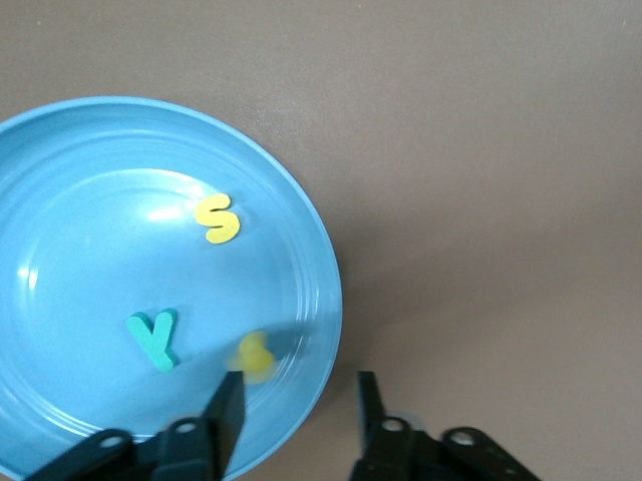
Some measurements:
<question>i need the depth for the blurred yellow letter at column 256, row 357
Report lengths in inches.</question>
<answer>8.1</answer>
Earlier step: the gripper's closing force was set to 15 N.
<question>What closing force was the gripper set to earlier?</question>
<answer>The gripper's closing force was set to 15 N.</answer>
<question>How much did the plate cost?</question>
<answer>Can't tell from the photo.</answer>
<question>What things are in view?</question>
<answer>A blue plate, a yellow S, a teal Y-shaped piece, a blurry yellow piece, and black gripper fingers.</answer>
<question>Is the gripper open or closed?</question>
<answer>It is open.</answer>
